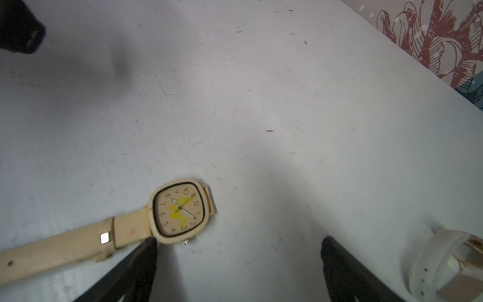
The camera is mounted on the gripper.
horizontal and vertical TCP correction for the beige watch at x=173, y=216: 0.040 m to the left and 0.010 m up
the beige watch at x=173, y=216 ahead of fingertips along the tool axis: 0.010 m
